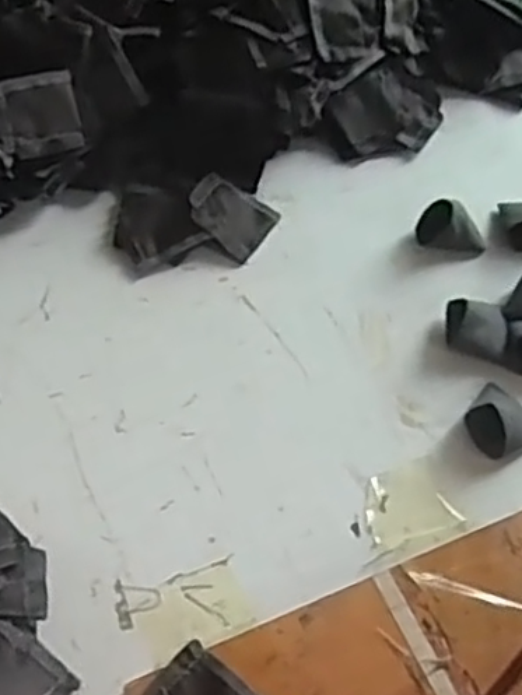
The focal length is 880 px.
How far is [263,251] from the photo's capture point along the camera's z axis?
576 mm

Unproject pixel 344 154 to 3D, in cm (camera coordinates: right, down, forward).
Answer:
(5.8, -13.4, 62.1)

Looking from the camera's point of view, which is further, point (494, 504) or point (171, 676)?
point (494, 504)

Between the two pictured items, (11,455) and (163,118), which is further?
(163,118)

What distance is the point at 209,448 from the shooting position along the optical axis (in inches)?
19.37

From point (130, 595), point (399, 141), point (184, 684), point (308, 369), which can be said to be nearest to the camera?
point (184, 684)

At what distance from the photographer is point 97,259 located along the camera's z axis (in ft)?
1.858

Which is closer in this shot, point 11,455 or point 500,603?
point 500,603

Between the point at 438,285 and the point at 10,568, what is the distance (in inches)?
12.19

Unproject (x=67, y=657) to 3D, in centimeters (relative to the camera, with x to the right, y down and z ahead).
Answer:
(-9.5, 15.3, 42.1)

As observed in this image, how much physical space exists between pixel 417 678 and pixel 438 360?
195 millimetres

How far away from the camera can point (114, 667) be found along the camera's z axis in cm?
42.0

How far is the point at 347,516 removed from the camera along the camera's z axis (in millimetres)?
470

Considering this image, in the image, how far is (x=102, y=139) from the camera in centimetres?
59.3

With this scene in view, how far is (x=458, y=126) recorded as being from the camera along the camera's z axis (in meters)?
0.638

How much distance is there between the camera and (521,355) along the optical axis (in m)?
0.516

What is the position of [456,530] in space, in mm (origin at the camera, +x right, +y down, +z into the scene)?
(104, 98, 464)

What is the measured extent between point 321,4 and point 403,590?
37.6 centimetres

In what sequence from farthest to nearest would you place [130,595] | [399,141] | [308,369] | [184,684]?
[399,141] → [308,369] → [130,595] → [184,684]

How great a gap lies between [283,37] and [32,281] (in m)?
0.226

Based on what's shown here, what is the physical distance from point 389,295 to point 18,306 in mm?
232

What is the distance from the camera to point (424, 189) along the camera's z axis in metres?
0.610

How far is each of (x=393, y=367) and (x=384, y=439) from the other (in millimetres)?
52
